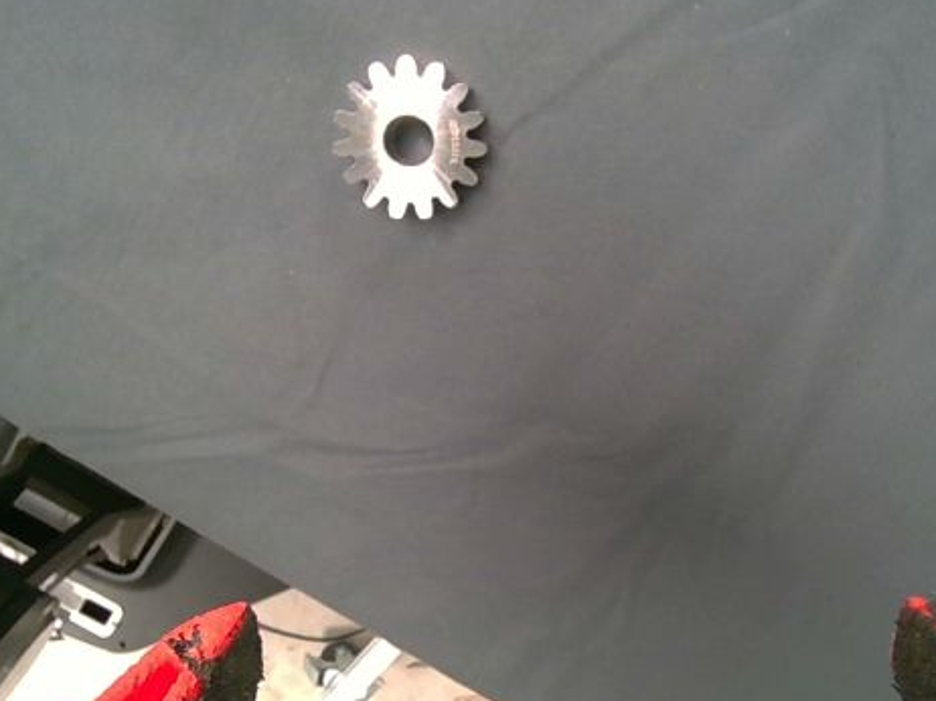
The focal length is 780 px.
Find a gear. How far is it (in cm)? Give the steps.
Position in the image: (400, 96)
Opposite edges: (410, 55), (410, 205)
Size in pixels = 205 - 55 = 150 px
Actual size ≈ 4.9 cm
Distance = focal length × actual size / size in pixels = 780 × 4.9 / 150 = 25.5 cm
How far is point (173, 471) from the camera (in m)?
0.329
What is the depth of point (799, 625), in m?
0.358
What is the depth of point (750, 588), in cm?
35.0
